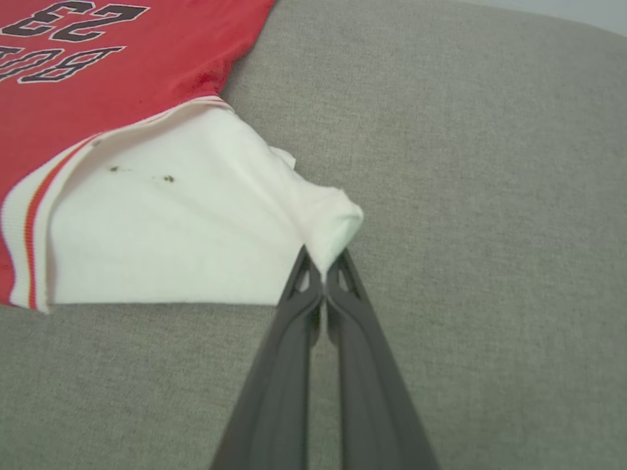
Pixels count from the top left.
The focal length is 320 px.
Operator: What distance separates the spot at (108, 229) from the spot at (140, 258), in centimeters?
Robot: 2.6 centimeters.
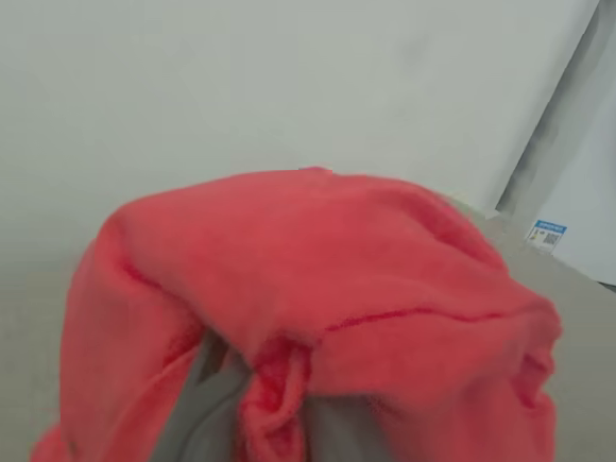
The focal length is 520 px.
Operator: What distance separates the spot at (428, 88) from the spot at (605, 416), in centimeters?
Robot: 50.6 centimeters.
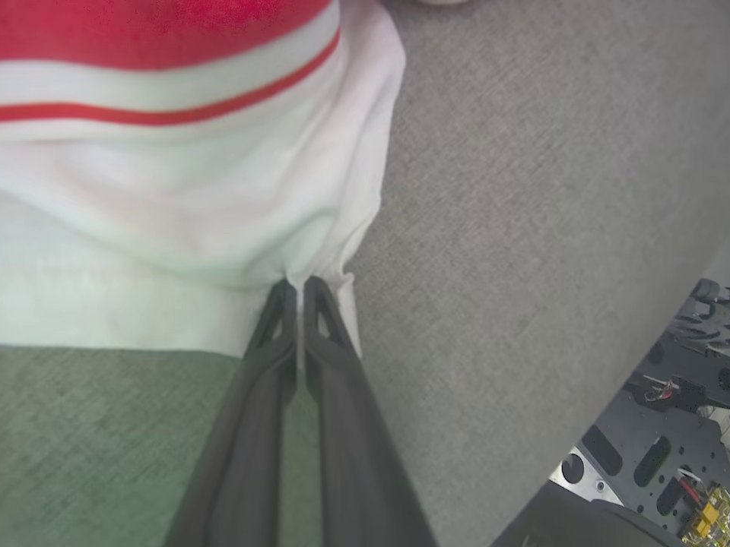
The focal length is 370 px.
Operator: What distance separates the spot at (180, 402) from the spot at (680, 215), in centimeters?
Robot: 19.2 centimeters.
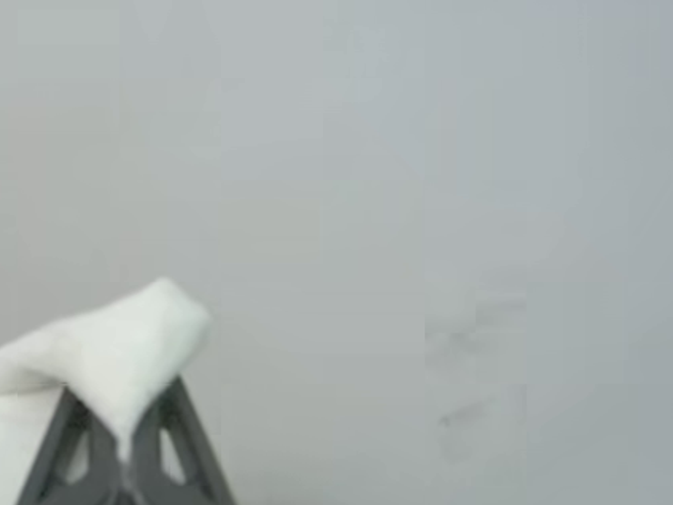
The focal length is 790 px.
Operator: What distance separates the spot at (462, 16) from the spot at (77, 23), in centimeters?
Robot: 24.9 centimeters.
